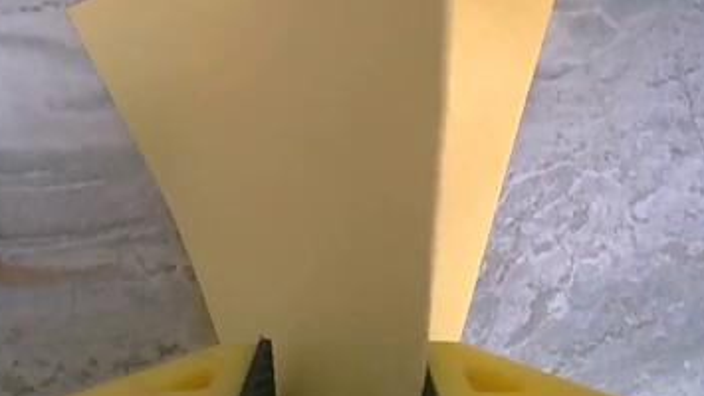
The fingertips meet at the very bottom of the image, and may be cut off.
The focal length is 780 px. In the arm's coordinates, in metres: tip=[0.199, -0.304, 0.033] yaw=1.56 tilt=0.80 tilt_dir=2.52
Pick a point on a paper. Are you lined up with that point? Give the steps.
Paper: at (280, 111)
Spot straight below the gripper: (340, 384)
Error right in the image ≈ -0.006 m
Error up in the image ≈ 0.033 m
Image right, in the arm's axes = (cos(yaw), sin(yaw)) = (cos(1.56), sin(1.56)) = (0.011, 1.000)
Image up, in the arm's axes = (-sin(yaw), cos(yaw)) = (-1.000, 0.011)
Move = error right × image right + error up × image up = -0.006 × (0.011, 1.000) + 0.033 × (-1.000, 0.011) = (-0.033, -0.006) m
New position = tip + move = (0.199, -0.304) + (-0.033, -0.006) = (0.166, -0.310) m
Distance to move = √((-0.033)² + (-0.006)²) = 0.034 m
Lined up (within 0.02 m)? 0.034 ≥ 0.02, so no
